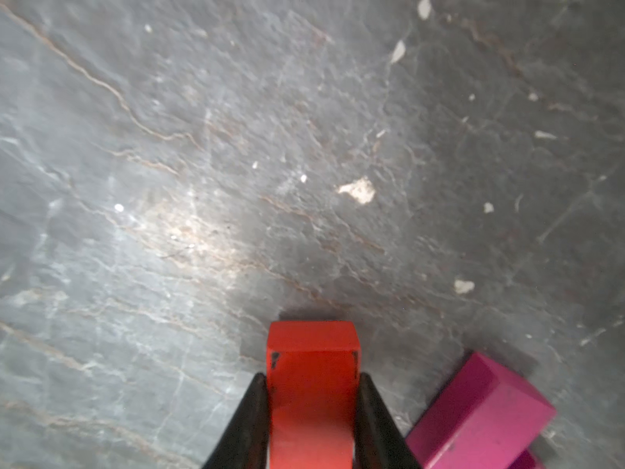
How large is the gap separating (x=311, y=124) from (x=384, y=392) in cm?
10.1

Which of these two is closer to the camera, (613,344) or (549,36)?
(549,36)

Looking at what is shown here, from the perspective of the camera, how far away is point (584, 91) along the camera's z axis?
7.9cm

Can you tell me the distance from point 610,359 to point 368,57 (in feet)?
0.472

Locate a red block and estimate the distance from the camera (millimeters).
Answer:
(313, 390), 83 millimeters

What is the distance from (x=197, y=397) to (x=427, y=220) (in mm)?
110

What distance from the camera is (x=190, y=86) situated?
7.9cm

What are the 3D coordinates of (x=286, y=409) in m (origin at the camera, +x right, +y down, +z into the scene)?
(-0.008, 0.052, 0.083)

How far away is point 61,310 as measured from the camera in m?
0.097

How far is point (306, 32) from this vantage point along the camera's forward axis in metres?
0.075

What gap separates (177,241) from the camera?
9.1 cm

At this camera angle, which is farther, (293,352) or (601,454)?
(601,454)

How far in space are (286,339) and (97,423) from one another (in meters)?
0.095

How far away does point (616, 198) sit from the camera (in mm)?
88

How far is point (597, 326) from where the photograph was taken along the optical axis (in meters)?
0.100

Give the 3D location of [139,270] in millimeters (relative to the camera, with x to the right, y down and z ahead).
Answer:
(-61, 12, 93)

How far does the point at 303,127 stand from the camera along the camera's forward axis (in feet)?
0.267
